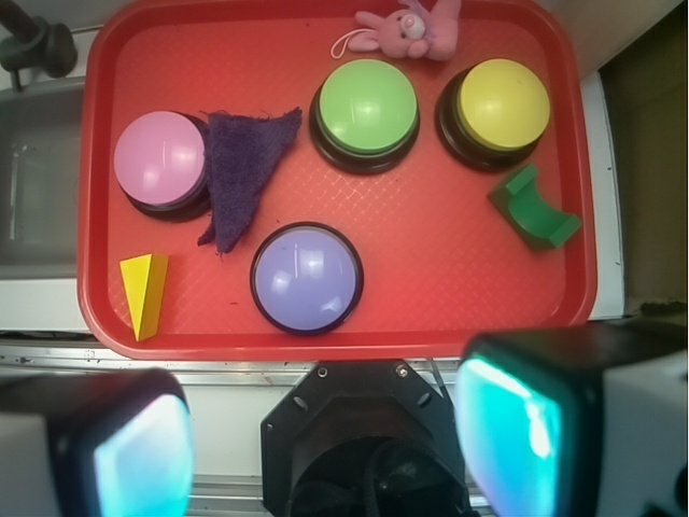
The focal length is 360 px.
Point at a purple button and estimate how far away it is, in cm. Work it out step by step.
Position in the image: (309, 278)
Edge pixels: (251, 278), (362, 278)
Span in the image = 362 − 251 = 111 px
Physical span ≈ 7.9 cm
Distance from the camera = focal length × physical span ÷ span in the image = 360 × 7.9 ÷ 111 = 25.6 cm
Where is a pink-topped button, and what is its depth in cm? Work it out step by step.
Position in the image: (162, 163)
Edge pixels: (158, 111), (161, 212)
Span in the image = √((161 − 158)² + (212 − 111)²) = 101 px
Physical span ≈ 7.6 cm
Distance from the camera = focal length × physical span ÷ span in the image = 360 × 7.6 ÷ 101 = 27.1 cm
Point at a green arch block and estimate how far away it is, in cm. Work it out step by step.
Position in the image: (535, 207)
Edge pixels: (507, 176), (564, 244)
Span in the image = √((564 − 507)² + (244 − 176)²) = 89 px
Physical span ≈ 6.8 cm
Distance from the camera = focal length × physical span ÷ span in the image = 360 × 6.8 ÷ 89 = 27.5 cm
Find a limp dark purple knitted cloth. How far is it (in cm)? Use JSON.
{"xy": [240, 169], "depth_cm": 25.4}
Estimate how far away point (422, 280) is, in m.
0.285
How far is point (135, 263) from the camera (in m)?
0.255
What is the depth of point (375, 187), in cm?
28.8
